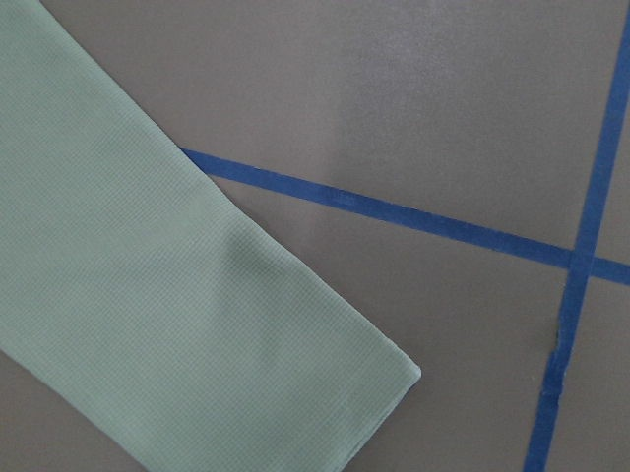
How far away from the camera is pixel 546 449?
0.215m

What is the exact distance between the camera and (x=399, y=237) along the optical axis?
0.230 meters

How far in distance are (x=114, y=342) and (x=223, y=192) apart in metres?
0.095

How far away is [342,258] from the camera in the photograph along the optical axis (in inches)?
9.07

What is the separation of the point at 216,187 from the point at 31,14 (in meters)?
0.147

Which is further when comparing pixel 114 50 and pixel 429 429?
pixel 114 50

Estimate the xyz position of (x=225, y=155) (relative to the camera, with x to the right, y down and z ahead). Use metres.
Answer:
(-0.047, -0.041, 0.239)

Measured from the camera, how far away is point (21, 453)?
8.96 inches

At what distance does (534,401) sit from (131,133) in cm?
24.4

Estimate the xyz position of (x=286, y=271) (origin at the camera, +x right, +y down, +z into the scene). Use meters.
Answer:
(-0.015, 0.019, 0.229)

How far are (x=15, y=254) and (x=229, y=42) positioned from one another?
160 millimetres

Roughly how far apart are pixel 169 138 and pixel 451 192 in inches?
5.89

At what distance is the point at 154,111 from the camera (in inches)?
9.59

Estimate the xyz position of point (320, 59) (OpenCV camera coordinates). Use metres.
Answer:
(0.002, -0.093, 0.242)

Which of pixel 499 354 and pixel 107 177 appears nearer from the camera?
pixel 499 354

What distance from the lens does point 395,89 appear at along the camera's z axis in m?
0.238

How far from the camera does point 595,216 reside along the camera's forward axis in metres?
0.226

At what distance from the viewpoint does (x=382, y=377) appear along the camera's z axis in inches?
8.65

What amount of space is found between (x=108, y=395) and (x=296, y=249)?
120 mm

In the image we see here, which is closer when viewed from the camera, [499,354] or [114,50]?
[499,354]

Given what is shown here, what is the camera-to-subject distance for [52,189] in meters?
0.242
